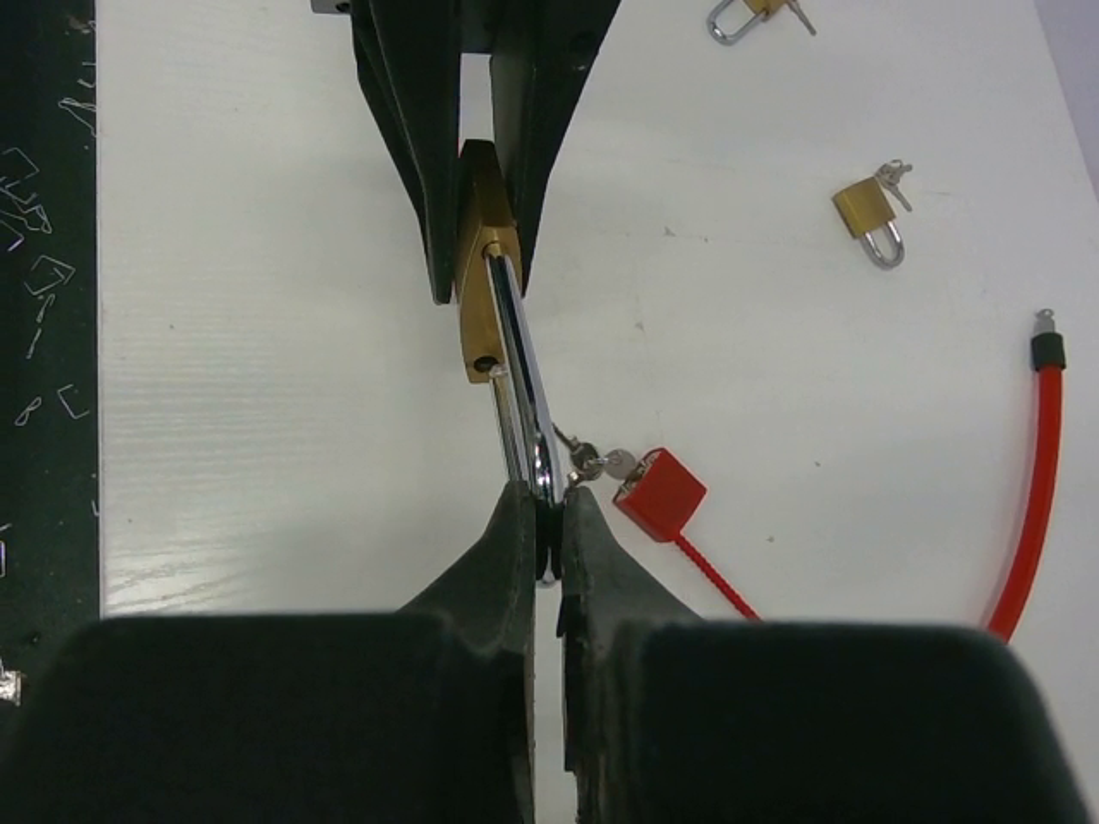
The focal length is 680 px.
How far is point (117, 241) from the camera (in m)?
0.263
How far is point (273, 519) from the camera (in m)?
0.260
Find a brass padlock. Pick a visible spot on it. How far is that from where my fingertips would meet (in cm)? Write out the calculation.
Where the fingertips would meet: pixel (552, 503), depth ≈ 14.9 cm
Brass padlock: pixel (864, 206), depth ≈ 42.4 cm
Forward = object depth − fingertip depth = 42.4 − 14.9 = 27.5 cm
Right of the fingertips ≈ 19.7 cm
Down from the fingertips ≈ -15.4 cm
Total distance = √(forward² + right² + down²) = √(27.5² + 19.7² + (-15.4)²) = 37.2 cm
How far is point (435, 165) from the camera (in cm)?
17.5
